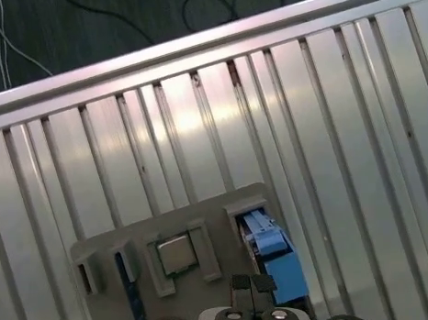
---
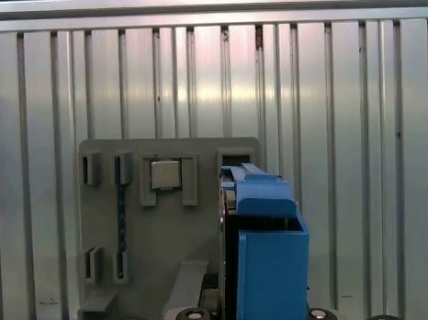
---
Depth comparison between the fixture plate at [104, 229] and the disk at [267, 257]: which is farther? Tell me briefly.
The fixture plate is more distant.

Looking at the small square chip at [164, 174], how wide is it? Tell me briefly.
Looks like 3.3 cm.

